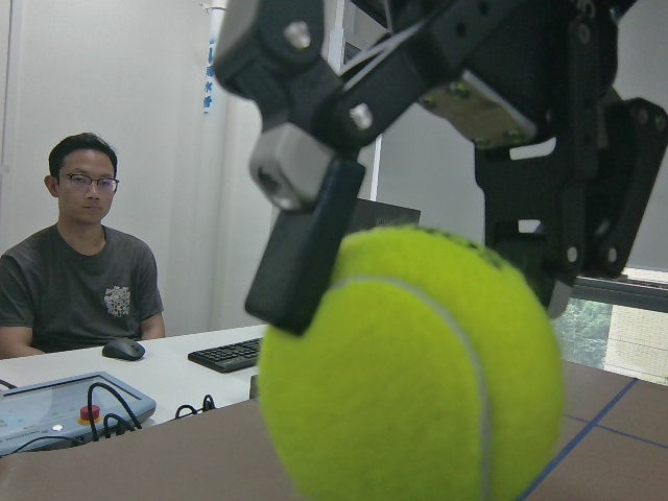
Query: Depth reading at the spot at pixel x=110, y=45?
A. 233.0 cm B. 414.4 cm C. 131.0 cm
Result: A
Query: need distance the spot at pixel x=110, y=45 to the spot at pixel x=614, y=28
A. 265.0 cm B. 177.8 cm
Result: A
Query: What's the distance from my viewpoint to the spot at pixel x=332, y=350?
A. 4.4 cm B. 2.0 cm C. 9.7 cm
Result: C
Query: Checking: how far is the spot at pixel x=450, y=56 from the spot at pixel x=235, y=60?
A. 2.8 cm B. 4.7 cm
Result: B
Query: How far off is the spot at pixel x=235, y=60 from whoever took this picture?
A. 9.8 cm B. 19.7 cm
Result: A
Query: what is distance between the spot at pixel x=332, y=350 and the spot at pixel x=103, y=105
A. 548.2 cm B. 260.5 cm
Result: B
